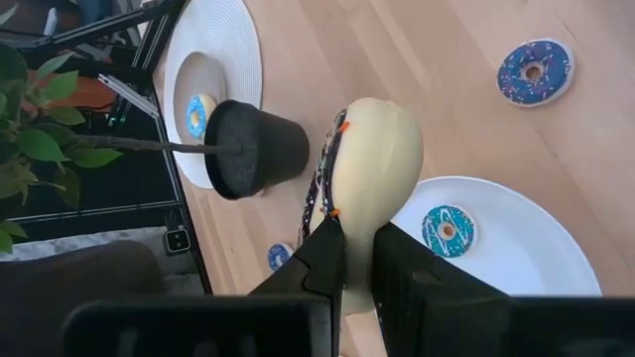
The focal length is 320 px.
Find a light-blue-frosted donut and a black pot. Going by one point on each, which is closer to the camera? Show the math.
Light-blue-frosted donut: at (448, 228), depth ≈ 28.6 cm
Black pot: at (270, 138), depth ≈ 36.5 cm
Depths: 28.6 < 36.5
Answer: light-blue-frosted donut
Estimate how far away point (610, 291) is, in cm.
22.6
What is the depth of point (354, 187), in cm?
9.0
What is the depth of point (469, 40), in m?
0.284
